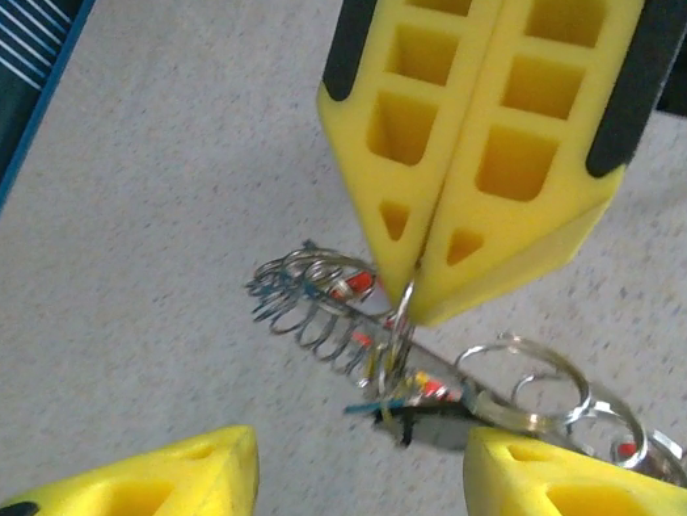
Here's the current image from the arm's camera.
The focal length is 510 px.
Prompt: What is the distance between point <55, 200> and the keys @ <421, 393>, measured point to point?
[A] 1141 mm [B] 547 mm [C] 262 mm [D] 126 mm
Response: [B] 547 mm

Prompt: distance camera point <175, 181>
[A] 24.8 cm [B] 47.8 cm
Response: [B] 47.8 cm

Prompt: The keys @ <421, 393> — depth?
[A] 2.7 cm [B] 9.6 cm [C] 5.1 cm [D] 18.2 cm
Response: [B] 9.6 cm

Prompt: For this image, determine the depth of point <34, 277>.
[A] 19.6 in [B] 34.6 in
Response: [A] 19.6 in

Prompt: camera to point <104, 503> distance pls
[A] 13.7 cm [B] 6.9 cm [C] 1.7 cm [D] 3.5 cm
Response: [B] 6.9 cm

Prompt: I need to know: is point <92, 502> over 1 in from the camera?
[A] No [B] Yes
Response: [B] Yes

